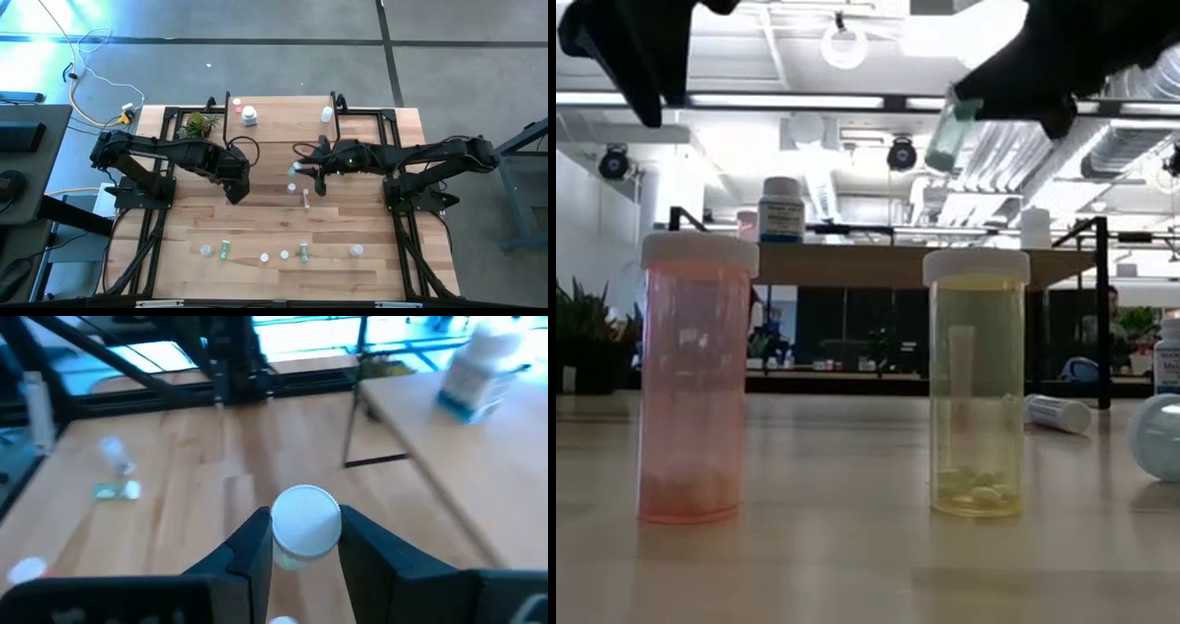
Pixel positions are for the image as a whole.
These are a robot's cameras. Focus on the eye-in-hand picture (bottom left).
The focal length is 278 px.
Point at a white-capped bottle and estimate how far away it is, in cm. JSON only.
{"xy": [305, 521], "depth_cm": 10.2}
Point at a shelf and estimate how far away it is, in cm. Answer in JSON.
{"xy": [445, 462], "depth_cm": 23.6}
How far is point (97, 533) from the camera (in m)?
0.373
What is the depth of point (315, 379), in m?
0.633
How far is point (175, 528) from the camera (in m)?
0.375
